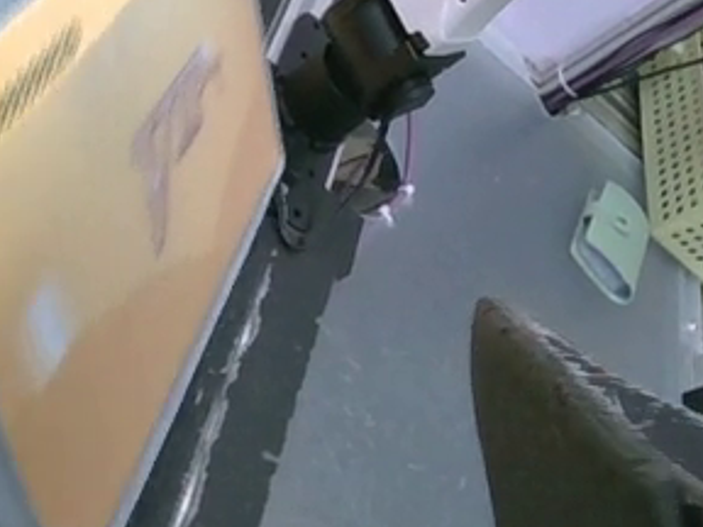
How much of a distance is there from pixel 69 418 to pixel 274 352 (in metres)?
0.52

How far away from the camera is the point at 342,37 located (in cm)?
62.7

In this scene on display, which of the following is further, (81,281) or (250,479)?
(250,479)

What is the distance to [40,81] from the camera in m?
0.09

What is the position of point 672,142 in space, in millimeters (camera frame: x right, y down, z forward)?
(344, -131, 1037)

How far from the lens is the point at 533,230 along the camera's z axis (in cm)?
87.2

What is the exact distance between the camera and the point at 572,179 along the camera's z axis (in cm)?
95.3

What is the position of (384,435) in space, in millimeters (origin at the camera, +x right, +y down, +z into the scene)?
(21, 113, 652)

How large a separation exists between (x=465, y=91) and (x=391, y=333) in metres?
0.30

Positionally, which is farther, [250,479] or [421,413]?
[421,413]

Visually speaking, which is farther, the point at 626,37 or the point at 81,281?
the point at 626,37

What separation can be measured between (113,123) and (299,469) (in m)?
0.51

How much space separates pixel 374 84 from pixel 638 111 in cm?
57.8

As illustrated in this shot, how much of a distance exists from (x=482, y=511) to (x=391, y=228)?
213mm

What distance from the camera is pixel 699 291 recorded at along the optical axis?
3.381ft

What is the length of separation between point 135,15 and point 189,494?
46.0cm

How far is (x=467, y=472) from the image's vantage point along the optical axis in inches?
27.27

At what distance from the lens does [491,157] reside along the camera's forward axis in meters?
0.87

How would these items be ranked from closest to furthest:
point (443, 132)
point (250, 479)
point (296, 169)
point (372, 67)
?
point (250, 479) → point (372, 67) → point (296, 169) → point (443, 132)

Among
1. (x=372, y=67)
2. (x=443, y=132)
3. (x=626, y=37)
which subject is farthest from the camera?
(x=626, y=37)

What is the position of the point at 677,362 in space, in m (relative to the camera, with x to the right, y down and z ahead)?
(0.311, 0.092, 0.948)

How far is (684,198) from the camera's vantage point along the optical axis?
0.98m

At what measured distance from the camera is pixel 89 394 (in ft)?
0.33
